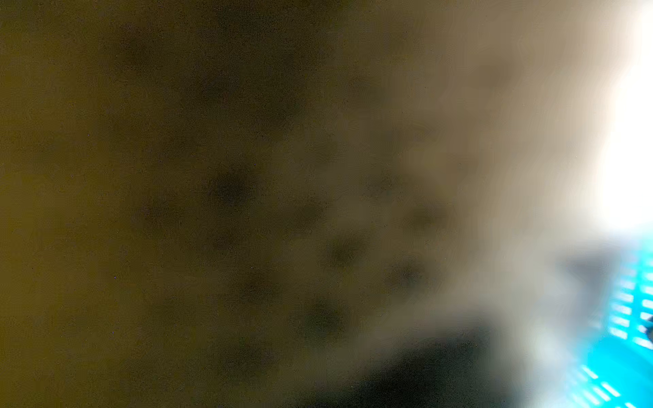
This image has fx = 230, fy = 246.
Prompt: Need depth of the point at (307, 334) from the camera.
Response: about 41mm

Prompt: How far off is the point at (307, 334) from the point at (301, 388)?
Response: about 30mm

Prompt: What's the camera's distance to the point at (319, 330)?
Response: about 41mm

Prompt: distance from camera to the point at (301, 388)?
Response: about 60mm

